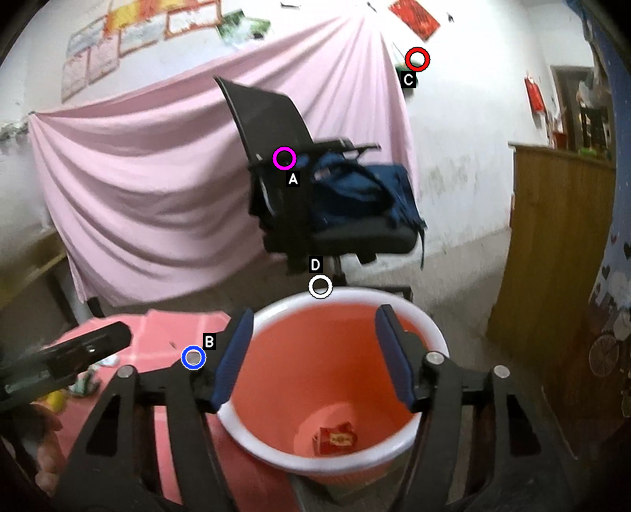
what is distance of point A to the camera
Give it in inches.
The depth is 18.1 inches.
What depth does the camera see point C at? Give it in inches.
Approximately 37.2 inches.
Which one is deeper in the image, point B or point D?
Looks like point D.
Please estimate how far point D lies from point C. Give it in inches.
Close to 55.4 inches.
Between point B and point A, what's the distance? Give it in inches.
Best guess: 17.5 inches.
